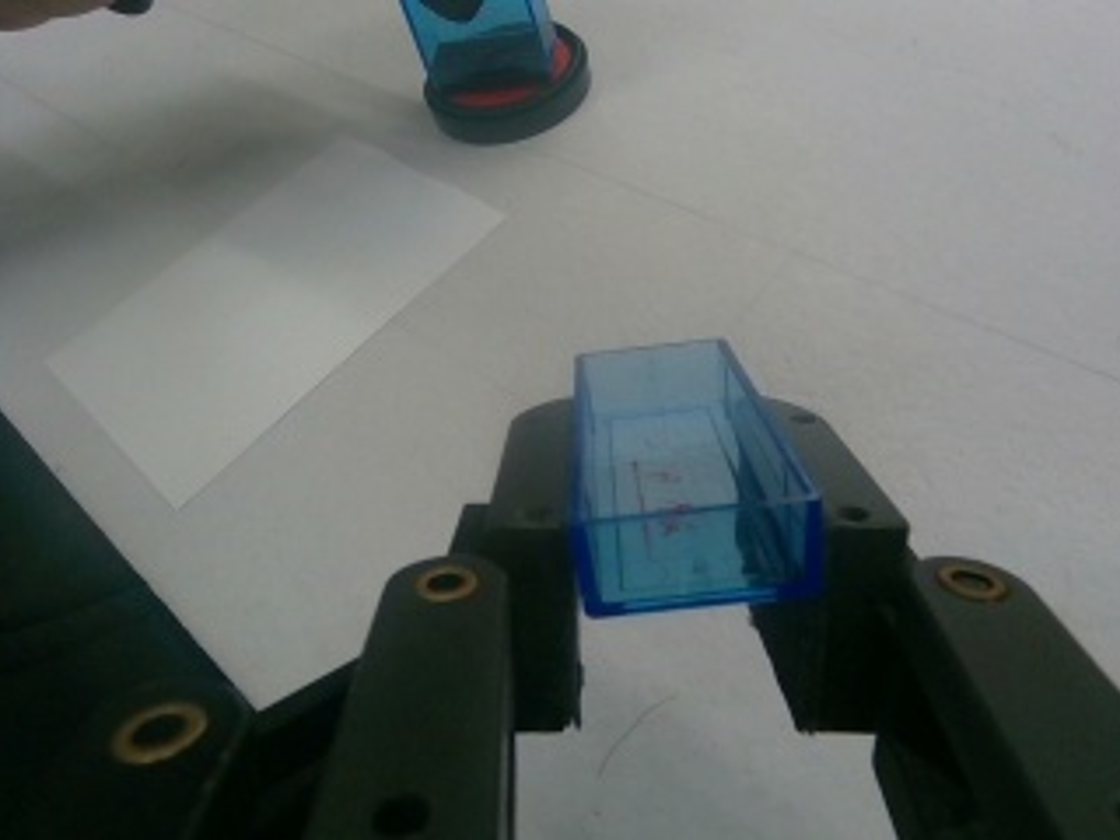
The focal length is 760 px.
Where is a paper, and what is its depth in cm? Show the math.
Position in the image: (190, 369)
Endpoints: (114, 434), (412, 169)
Size in pixels = sqrt((412 - 114)^2 + (434 - 169)^2) = 399 px
Actual size: about 14.6 cm
Distance = focal length * actual size / size in pixels = 760 * 14.6 / 399 = 27.8 cm
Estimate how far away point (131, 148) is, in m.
0.355
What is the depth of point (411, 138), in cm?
31.7
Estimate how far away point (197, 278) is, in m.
0.291
